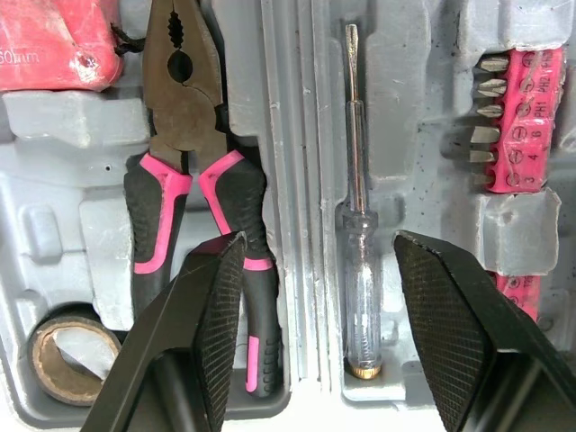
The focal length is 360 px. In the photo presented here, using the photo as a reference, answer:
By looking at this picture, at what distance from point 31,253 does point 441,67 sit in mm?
167

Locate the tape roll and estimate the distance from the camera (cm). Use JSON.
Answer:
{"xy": [67, 355], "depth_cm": 14.6}

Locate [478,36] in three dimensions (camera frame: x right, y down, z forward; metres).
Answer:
(0.061, -0.057, 0.112)

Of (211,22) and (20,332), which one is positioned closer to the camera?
(211,22)

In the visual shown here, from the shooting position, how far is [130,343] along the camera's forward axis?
63mm

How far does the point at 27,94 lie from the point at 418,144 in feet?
0.447

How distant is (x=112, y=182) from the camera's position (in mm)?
129

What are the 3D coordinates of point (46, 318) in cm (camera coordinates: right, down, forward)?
(-10.0, 4.3, 14.3)

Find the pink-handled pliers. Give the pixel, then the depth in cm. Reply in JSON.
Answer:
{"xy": [186, 112], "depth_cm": 11.8}

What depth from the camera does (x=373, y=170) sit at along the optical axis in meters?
0.123

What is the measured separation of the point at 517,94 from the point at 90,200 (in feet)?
0.501

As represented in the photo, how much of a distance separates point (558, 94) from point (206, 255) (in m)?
0.124

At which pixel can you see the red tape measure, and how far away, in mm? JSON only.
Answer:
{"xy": [54, 40], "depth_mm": 109}

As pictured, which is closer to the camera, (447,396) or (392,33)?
(447,396)

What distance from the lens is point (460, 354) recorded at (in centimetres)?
6.7

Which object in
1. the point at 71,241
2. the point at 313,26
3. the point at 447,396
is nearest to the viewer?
the point at 447,396

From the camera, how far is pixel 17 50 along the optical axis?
0.362 feet

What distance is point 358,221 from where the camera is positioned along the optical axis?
0.433 ft

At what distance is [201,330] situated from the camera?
0.207ft

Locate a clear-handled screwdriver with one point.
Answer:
(357, 224)

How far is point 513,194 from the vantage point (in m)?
0.123
